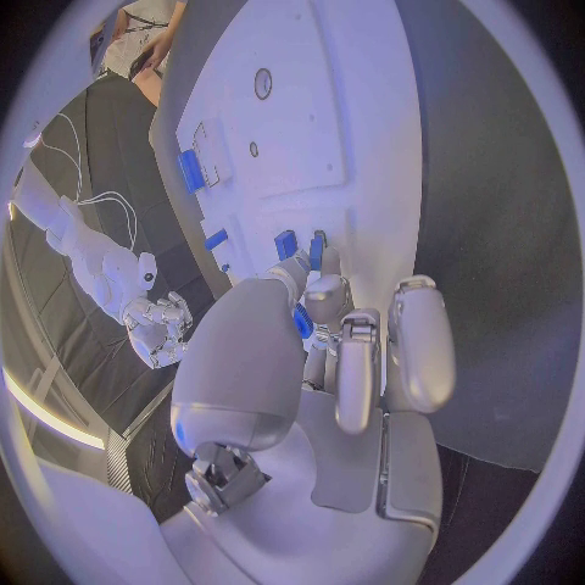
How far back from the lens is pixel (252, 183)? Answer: Approximately 165 mm
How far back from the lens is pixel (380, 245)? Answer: Approximately 111 mm
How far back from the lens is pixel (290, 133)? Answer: Approximately 107 mm
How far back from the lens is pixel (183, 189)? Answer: Approximately 367 mm
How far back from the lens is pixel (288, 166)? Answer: Approximately 124 mm
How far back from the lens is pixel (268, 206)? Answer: Approximately 169 mm
